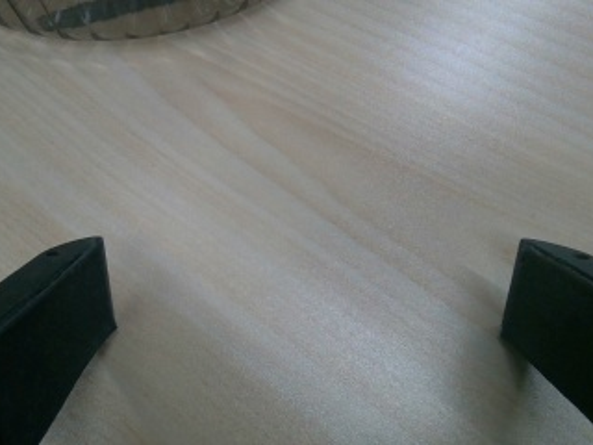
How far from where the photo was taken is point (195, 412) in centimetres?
8.8

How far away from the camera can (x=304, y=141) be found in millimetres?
123

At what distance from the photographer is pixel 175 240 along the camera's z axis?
10.6 cm

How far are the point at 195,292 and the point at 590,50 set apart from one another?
155 mm

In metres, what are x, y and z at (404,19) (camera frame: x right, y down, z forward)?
(0.039, -0.074, 0.149)

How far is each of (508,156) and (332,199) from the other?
0.055 meters

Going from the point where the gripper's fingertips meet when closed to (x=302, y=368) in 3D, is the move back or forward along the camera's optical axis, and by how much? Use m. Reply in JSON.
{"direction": "back", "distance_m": 0.019}

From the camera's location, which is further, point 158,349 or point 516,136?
point 516,136

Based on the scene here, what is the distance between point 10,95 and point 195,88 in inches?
2.41

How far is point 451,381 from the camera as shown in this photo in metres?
0.095

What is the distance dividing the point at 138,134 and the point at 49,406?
8.3 cm

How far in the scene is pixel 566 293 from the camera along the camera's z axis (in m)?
0.073

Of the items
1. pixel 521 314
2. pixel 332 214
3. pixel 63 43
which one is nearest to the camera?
pixel 521 314

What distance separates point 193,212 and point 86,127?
0.047 metres

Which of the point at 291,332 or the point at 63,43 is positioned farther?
the point at 63,43

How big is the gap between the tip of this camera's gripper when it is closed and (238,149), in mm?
35

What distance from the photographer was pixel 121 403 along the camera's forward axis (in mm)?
88

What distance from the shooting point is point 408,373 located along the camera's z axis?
95 millimetres

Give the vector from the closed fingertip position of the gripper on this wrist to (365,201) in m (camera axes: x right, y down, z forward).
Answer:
(0.018, -0.012, 0.002)

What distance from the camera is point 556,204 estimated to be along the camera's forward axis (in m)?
0.117

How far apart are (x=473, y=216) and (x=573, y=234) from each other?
2.7 centimetres

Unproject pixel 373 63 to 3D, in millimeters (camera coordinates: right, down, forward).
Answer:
(26, -54, 138)

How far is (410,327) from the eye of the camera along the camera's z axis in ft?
0.327

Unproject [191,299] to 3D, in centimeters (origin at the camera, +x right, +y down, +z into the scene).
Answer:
(-2.6, 1.9, 9.9)

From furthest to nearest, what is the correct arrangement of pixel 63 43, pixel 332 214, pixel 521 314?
pixel 63 43 > pixel 332 214 > pixel 521 314

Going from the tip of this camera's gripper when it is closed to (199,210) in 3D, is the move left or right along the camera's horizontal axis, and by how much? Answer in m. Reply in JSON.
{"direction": "left", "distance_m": 0.028}

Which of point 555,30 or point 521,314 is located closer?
point 521,314
